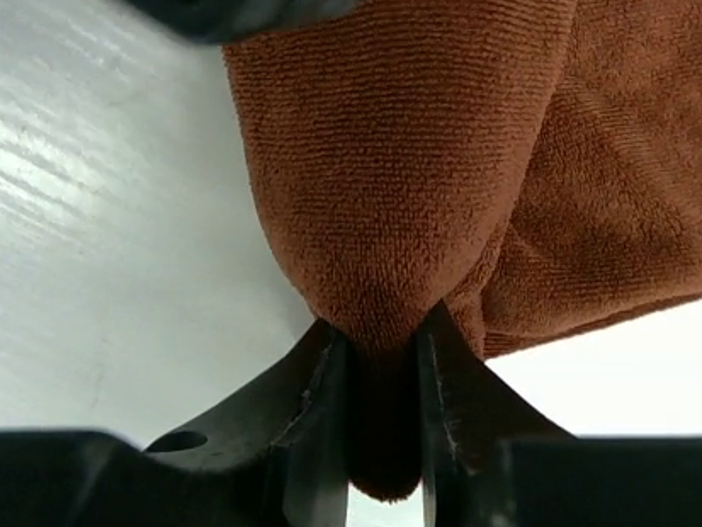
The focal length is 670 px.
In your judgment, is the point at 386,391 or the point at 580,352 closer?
the point at 386,391

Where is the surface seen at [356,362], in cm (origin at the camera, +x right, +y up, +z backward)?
(0.1, -1.8, -12.3)

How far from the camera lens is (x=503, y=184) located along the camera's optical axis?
12.6 cm

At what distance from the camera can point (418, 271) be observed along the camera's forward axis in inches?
4.82

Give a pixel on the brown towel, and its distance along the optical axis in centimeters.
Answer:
(578, 87), 15.0 centimeters

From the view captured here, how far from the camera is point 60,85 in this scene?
0.143 meters

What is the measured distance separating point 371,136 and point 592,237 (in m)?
0.069

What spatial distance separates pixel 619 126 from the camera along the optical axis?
153mm

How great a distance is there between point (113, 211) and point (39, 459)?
0.126 meters

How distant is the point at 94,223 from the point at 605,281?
12.0cm

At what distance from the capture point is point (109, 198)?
15.2 centimetres

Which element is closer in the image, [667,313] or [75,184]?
[75,184]

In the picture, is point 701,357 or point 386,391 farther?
point 701,357

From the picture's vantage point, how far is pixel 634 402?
0.194 m

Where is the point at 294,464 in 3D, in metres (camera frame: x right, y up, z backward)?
(-0.005, -0.020, -0.068)

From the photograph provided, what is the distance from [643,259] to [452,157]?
0.229 ft

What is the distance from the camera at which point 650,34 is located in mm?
149

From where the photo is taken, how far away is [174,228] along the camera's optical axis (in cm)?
15.7
